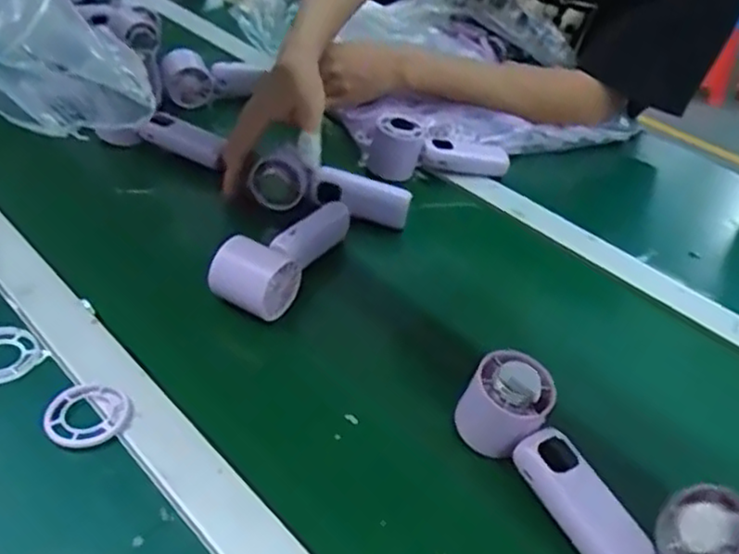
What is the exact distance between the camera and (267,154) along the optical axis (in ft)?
2.332

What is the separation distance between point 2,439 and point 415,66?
617mm

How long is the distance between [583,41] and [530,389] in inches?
25.24

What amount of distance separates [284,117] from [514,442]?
0.413m

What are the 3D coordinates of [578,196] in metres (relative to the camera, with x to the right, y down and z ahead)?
(0.273, -0.105, 0.921)

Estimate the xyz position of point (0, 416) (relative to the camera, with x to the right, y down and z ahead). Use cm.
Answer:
(-24.1, 9.1, 46.6)

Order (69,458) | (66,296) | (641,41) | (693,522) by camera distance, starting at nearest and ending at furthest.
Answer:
(693,522), (69,458), (66,296), (641,41)

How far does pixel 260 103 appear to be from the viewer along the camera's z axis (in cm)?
72.9

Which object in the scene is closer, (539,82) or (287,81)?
(287,81)

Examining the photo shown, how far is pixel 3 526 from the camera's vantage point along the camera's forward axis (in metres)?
0.435

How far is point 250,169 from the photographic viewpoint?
2.276ft

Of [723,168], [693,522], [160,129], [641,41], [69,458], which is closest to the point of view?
[693,522]

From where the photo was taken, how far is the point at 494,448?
0.474 m

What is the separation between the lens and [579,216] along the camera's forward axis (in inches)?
36.39

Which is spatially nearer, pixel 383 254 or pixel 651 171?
pixel 383 254

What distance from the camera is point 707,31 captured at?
0.840m

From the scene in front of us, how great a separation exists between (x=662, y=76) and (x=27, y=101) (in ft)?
2.488

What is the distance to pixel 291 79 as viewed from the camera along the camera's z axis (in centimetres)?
71.4

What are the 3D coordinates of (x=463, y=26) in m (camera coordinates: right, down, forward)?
(0.142, -0.380, 1.064)

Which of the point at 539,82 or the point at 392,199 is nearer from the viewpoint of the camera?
the point at 392,199

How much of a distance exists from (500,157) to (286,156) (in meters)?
0.252

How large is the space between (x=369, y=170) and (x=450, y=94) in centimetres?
16.4

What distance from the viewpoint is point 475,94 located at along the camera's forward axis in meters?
0.881
